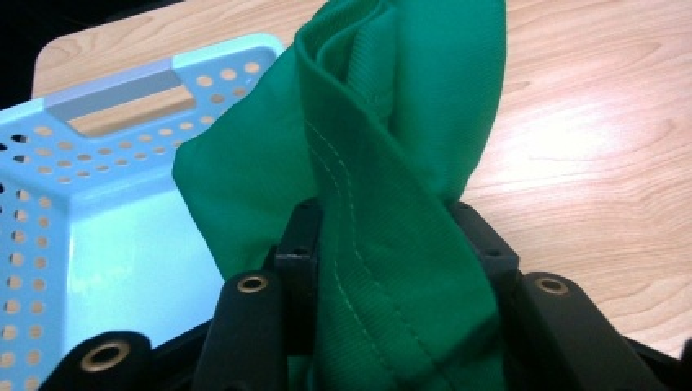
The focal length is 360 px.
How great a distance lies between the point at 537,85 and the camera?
0.261 meters

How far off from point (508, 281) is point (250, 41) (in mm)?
189

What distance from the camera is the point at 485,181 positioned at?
24.1cm

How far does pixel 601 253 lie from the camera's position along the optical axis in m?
0.216

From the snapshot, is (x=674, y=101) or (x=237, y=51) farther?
(x=674, y=101)

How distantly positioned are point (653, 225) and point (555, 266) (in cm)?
6.6

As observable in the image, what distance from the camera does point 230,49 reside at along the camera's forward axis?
20.2 cm

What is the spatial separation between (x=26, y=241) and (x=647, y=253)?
1.300 feet

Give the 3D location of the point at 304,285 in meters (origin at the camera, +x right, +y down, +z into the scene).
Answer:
(-0.009, 0.019, 0.076)

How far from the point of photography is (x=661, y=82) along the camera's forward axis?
0.249m

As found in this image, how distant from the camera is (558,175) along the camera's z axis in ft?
0.775

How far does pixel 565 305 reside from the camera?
0.200 ft

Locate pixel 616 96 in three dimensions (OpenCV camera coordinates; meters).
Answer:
(0.192, -0.071, 0.250)

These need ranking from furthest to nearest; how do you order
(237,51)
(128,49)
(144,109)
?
(128,49) → (144,109) → (237,51)

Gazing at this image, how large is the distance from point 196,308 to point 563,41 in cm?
33.4

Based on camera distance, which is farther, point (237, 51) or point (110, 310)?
point (110, 310)

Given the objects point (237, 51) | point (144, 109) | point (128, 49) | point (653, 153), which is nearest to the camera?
point (237, 51)

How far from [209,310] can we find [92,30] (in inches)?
12.26

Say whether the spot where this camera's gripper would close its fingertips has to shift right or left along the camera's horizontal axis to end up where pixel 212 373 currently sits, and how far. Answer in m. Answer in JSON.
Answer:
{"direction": "left", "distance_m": 0.028}

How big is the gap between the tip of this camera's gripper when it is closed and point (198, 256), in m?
0.182

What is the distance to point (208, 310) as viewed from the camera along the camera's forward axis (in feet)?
0.778

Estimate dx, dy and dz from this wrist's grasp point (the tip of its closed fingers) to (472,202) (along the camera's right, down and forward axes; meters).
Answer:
(0.075, -0.003, 0.124)

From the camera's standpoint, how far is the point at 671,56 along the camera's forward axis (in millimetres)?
255

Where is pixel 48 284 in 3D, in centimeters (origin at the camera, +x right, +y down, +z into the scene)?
(-20.4, 6.0, 24.0)

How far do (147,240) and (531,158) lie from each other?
0.280m

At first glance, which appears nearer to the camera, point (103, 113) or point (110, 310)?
point (110, 310)

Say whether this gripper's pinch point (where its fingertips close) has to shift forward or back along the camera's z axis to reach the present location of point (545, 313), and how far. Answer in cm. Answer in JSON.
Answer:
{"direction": "back", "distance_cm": 5.4}
